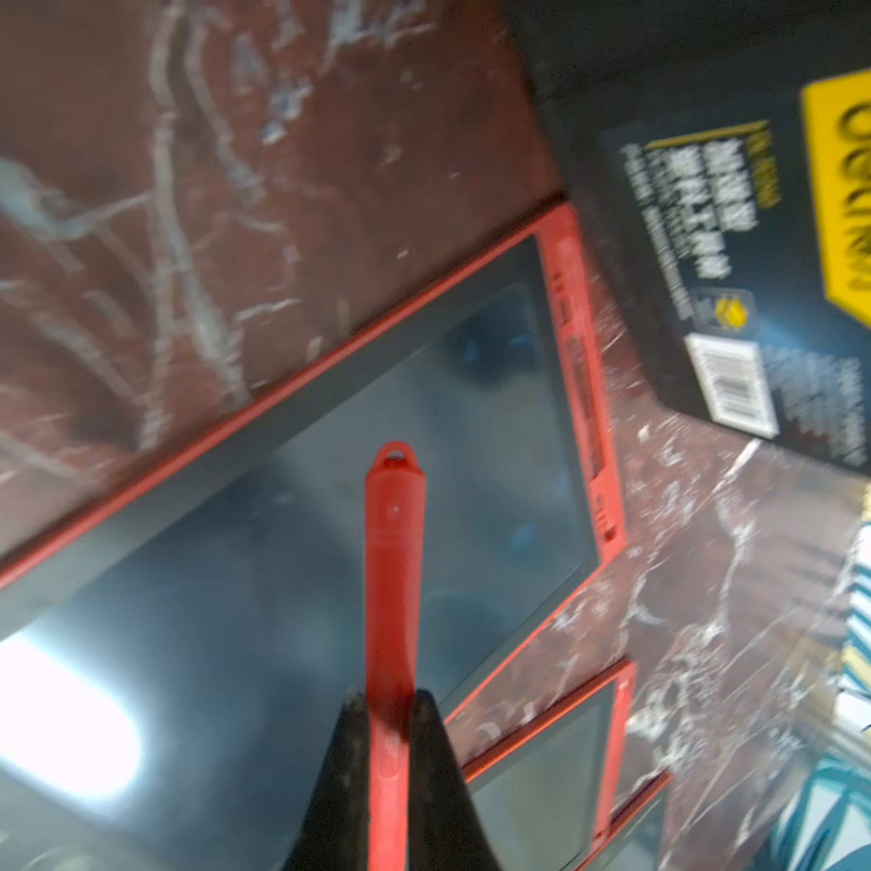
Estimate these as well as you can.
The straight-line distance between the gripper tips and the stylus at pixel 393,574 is 33 millimeters.
